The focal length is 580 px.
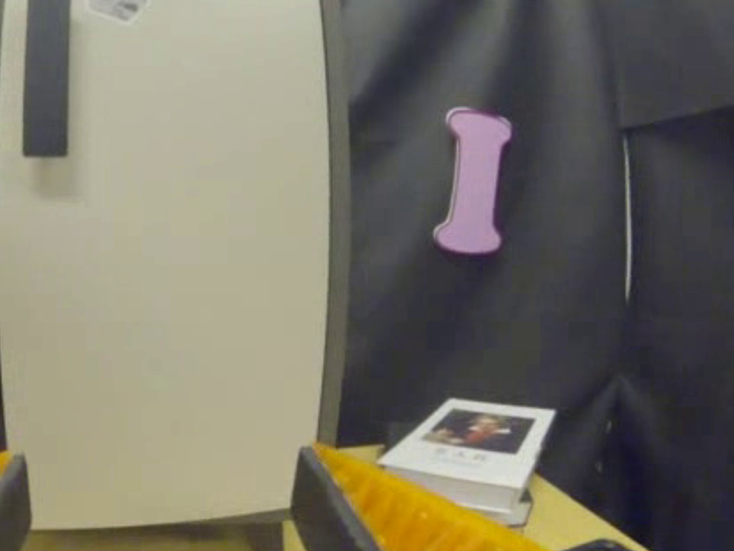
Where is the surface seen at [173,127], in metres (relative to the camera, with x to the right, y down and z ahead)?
(-0.133, -0.120, 0.374)

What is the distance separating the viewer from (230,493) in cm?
41.0

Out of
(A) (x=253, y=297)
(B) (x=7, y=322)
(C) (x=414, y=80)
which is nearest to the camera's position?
(B) (x=7, y=322)

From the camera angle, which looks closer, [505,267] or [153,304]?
[153,304]

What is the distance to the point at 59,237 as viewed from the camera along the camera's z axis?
341mm

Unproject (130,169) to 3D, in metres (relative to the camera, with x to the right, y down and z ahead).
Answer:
(-0.161, -0.084, 0.362)

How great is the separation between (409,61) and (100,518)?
99.1cm

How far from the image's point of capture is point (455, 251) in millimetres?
1088

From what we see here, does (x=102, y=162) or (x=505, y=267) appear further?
(x=505, y=267)

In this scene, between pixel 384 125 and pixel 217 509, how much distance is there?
32.53 inches

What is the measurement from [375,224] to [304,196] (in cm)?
62.0

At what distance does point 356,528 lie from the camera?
11.6 centimetres

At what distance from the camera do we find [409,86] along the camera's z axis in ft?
3.410

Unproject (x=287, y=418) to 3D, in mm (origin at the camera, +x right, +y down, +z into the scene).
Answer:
(-56, 125, 428)

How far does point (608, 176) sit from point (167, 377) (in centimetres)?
105.3

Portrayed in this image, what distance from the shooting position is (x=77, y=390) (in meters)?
0.351

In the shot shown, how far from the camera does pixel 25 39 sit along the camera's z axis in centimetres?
30.9

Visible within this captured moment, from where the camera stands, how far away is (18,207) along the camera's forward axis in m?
0.325

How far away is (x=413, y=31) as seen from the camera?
1030mm

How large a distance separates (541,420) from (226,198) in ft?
1.956

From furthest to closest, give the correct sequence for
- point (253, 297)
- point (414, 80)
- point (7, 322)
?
point (414, 80), point (253, 297), point (7, 322)

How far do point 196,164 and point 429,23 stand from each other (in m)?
0.844

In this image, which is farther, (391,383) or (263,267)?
(391,383)
